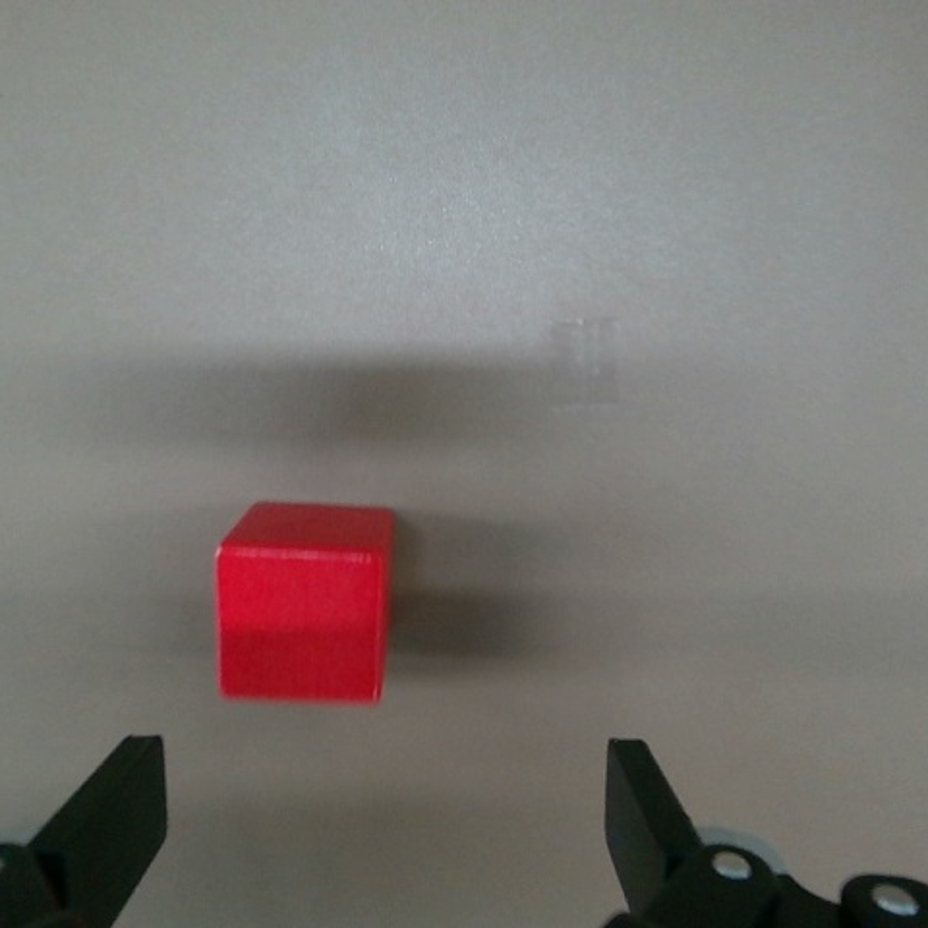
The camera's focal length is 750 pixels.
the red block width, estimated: 4.9cm.
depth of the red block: 21.8cm.
